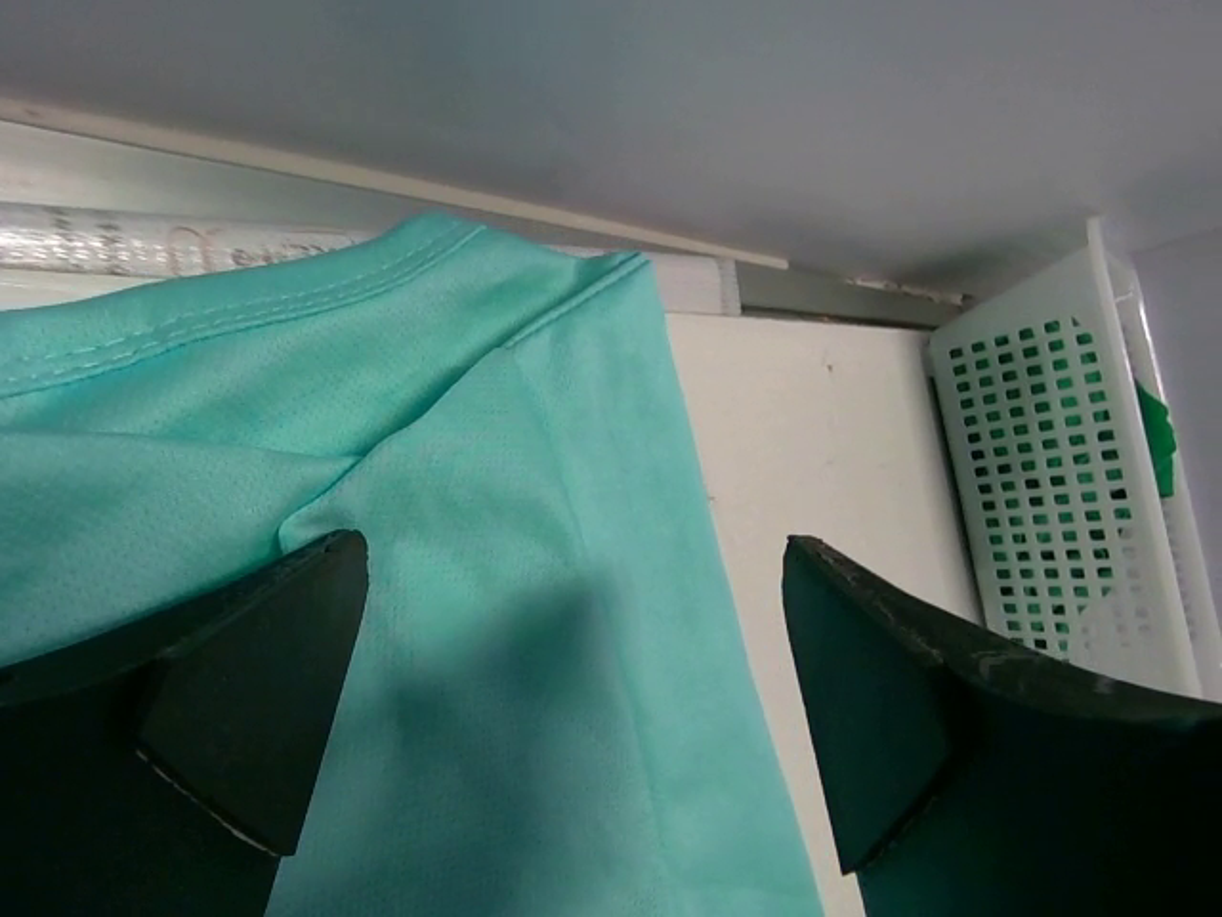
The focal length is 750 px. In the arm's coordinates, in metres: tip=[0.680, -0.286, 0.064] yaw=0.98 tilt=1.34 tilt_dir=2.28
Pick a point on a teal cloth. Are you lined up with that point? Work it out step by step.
Teal cloth: at (451, 390)
Spot straight below the gripper: (488, 566)
Error right in the picture ≈ -0.015 m
Error up in the picture ≈ 0.035 m
Picture right, in the arm's axes = (cos(yaw), sin(yaw)) = (cos(0.98), sin(0.98)) = (0.557, 0.830)
Picture up, in the arm's axes = (-sin(yaw), cos(yaw)) = (-0.830, 0.557)
Move = error right * picture right + error up * picture up = -0.015 * (0.557, 0.830) + 0.035 * (-0.830, 0.557) = (-0.037, 0.007) m
Goal = tip + move = (0.680, -0.286) + (-0.037, 0.007) = (0.643, -0.279) m
Length of the move = sqrt((-0.037)^2 + 0.007^2) = 0.038 m
Lined up (within 0.02 m)? 0.038 >= 0.02, so no
